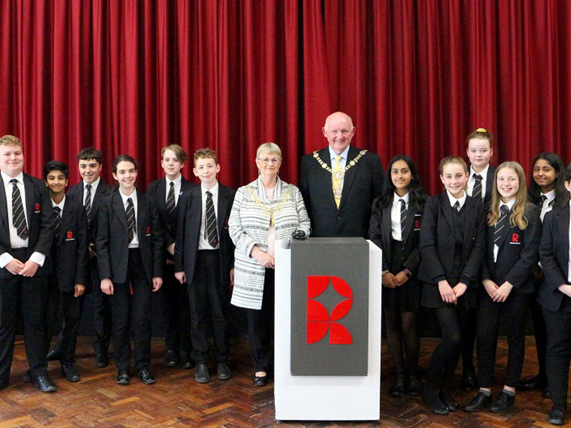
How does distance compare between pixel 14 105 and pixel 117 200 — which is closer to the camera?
pixel 117 200

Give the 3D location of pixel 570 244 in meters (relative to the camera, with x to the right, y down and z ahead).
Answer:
(1.38, 0.15, 2.70)

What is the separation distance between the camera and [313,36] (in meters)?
4.34

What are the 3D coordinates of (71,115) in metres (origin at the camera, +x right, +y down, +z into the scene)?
(-1.74, -0.80, 4.51)

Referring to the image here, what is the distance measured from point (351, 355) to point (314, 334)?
21cm

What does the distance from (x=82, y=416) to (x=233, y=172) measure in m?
2.20

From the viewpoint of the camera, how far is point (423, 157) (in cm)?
444

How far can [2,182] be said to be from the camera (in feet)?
10.2

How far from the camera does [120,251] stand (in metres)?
3.29

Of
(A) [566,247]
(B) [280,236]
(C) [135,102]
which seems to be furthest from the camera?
(C) [135,102]

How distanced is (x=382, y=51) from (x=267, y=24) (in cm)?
92

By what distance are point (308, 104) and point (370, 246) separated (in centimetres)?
181

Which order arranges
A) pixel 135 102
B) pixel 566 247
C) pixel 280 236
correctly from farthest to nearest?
pixel 135 102 → pixel 280 236 → pixel 566 247

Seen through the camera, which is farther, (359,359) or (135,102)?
(135,102)

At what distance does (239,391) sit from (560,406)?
1.69m

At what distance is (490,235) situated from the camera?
2893mm

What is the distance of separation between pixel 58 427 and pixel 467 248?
2.23 metres

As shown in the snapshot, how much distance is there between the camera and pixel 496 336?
291cm

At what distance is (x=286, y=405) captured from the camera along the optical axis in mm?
2758

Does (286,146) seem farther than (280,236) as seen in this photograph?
Yes

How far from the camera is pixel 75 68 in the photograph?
14.6 ft

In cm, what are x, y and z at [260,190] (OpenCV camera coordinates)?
(-15, -14, 326)

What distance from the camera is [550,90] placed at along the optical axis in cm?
434
